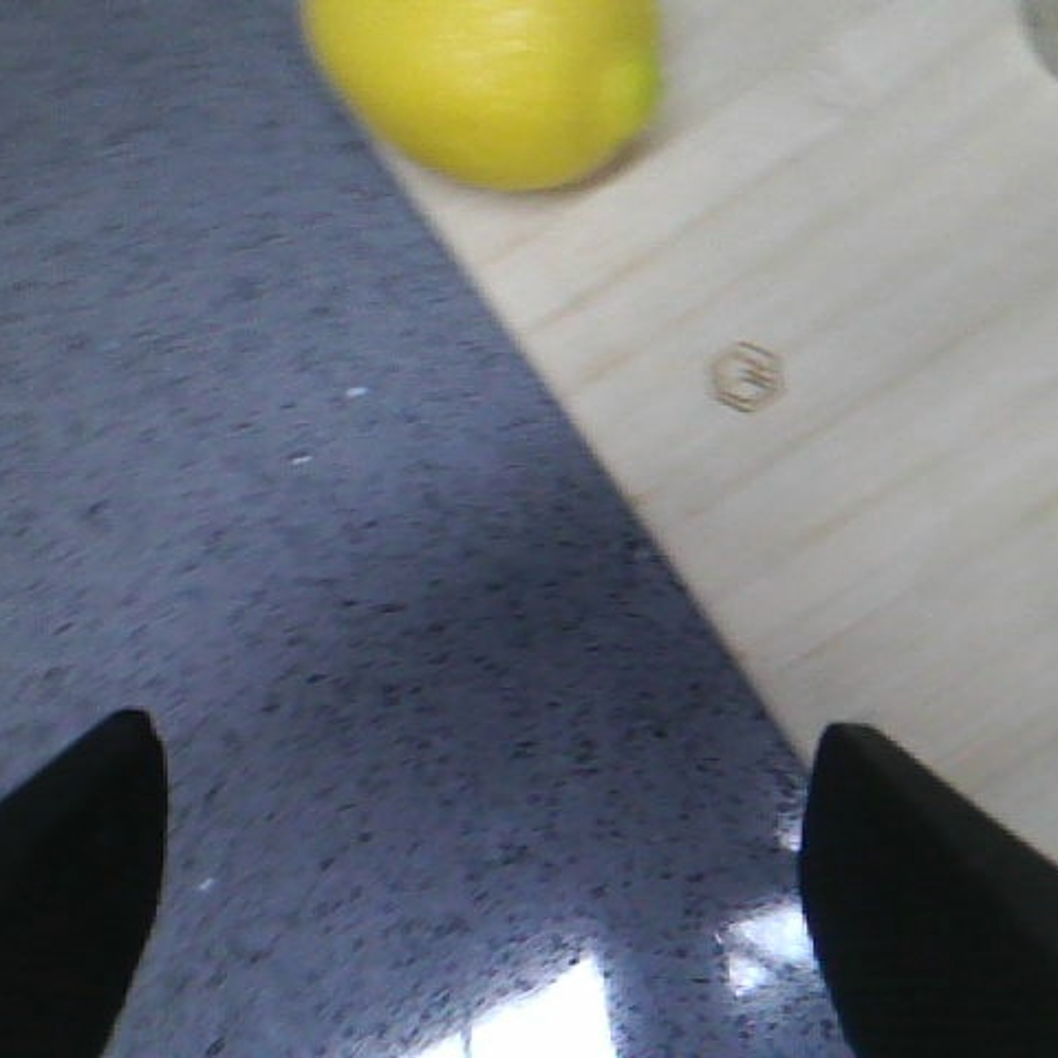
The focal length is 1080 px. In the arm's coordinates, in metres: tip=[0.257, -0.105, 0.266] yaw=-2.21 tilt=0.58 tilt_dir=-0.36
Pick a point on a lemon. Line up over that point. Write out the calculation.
Lemon: at (481, 87)
Spot straight below the gripper: (581, 749)
Error right in the picture ≈ -0.017 m
Error up in the picture ≈ 0.135 m
Picture right, in the arm's axes = (cos(yaw), sin(yaw)) = (cos(-2.21), sin(-2.21)) = (-0.597, -0.803)
Picture up, in the arm's axes = (-sin(yaw), cos(yaw)) = (0.803, -0.597)
Move = error right × picture right + error up × picture up = -0.017 × (-0.597, -0.803) + 0.135 × (0.803, -0.597) = (0.119, -0.067) m
Goal = tip + move = (0.257, -0.105) + (0.119, -0.067) = (0.376, -0.172) m
Distance to move = √(0.119² + (-0.067)²) = 0.137 m
Lined up to begin with (within 0.02 m)? 0.137 ≥ 0.02, so no
